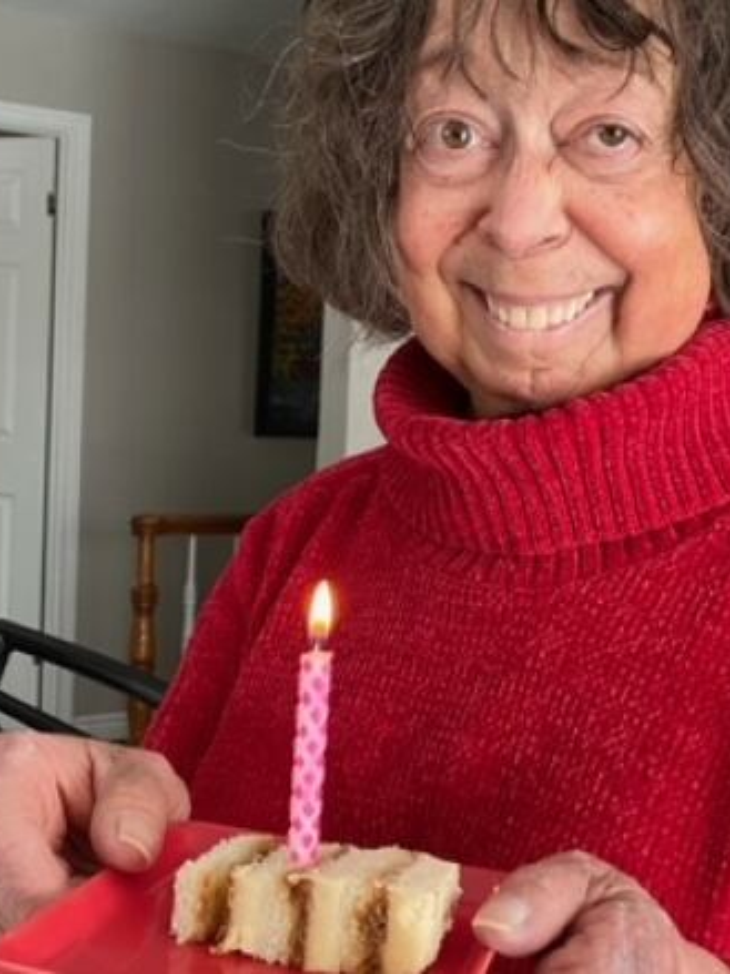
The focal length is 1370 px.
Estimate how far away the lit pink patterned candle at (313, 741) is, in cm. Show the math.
Opposite edges: (319, 580), (303, 868)
Physical span ≈ 10.3 cm
Apparent span = sqrt((319 - 303)^2 + (868 - 580)^2) = 288 px
Distance from the camera = focal length * physical span / apparent span = 1370 * 10.3 / 288 = 49.0 cm
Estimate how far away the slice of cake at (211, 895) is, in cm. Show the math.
Opposite edges: (252, 833), (177, 942)
Physical span ≈ 5.0 cm
Apparent span = sqrt((252 - 177)^2 + (942 - 833)^2) = 132 px
Distance from the camera = focal length * physical span / apparent span = 1370 * 5.0 / 132 = 51.9 cm
